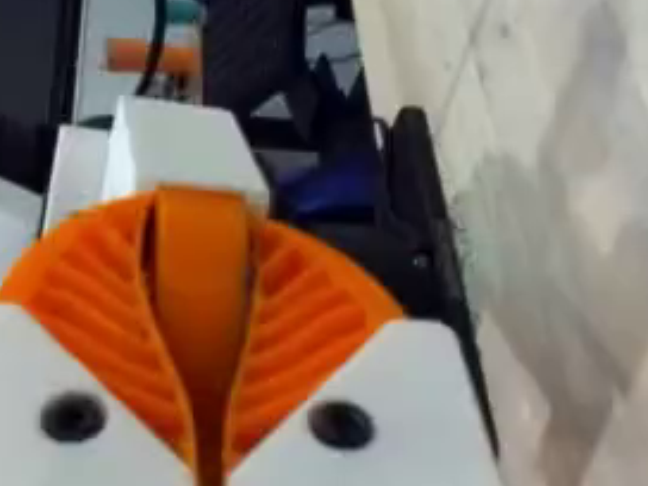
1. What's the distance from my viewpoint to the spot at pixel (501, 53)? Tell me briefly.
It's about 40.2 cm away.
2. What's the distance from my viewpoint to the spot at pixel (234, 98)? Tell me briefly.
It's about 100.4 cm away.
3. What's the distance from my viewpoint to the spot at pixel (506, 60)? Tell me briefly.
It's about 39.7 cm away.
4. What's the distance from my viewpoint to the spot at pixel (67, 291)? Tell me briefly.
It's about 13.4 cm away.
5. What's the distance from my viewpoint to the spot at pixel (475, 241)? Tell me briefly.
It's about 42.0 cm away.
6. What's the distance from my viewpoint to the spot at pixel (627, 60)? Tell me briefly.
It's about 31.2 cm away.
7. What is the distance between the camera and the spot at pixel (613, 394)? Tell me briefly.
Roughly 31.4 cm.
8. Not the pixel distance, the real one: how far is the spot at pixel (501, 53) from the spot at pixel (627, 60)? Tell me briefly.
Straight line: 9.6 cm.
